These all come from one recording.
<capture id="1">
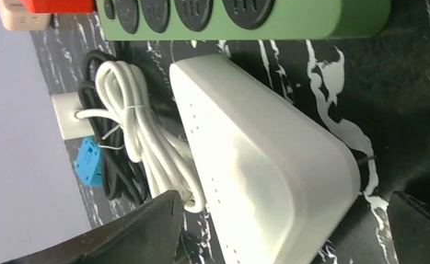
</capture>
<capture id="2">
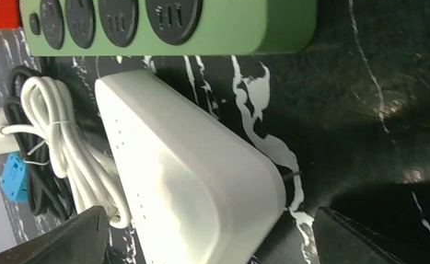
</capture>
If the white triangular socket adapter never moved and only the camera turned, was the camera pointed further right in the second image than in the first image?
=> Yes
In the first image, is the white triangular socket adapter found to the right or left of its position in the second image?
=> Right
